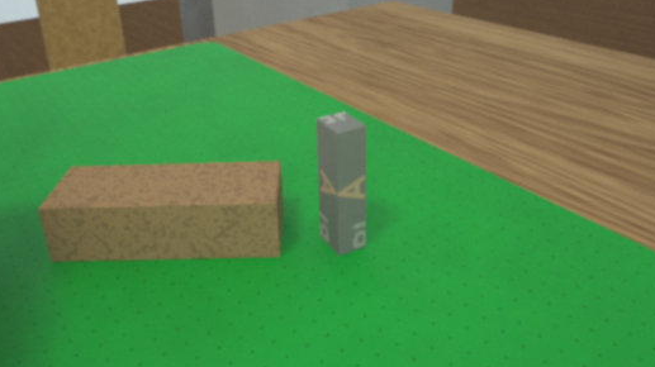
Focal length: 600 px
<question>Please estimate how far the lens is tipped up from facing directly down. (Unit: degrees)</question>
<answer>61</answer>
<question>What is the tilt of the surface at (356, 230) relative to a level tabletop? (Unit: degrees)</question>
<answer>90</answer>
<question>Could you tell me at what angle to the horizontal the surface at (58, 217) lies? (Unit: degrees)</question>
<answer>90</answer>
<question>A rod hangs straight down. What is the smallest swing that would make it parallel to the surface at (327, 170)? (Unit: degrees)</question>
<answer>0</answer>
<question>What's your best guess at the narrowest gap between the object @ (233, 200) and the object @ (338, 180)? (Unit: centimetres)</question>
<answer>2</answer>
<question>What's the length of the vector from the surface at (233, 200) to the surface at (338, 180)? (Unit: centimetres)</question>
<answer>5</answer>
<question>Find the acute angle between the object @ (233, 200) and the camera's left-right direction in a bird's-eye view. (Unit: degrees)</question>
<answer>1</answer>
